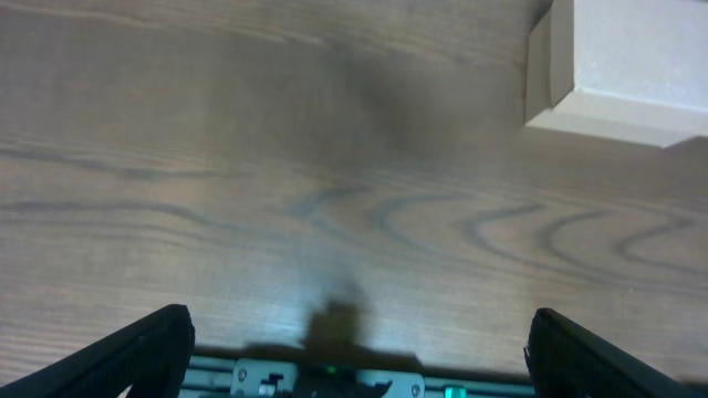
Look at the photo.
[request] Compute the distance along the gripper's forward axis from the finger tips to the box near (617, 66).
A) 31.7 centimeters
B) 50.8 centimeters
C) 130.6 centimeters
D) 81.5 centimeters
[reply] A) 31.7 centimeters
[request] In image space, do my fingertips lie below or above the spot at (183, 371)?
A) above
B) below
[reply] A) above
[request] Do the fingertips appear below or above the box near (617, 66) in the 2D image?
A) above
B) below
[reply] B) below
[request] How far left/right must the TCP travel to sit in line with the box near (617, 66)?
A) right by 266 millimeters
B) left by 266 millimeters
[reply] A) right by 266 millimeters
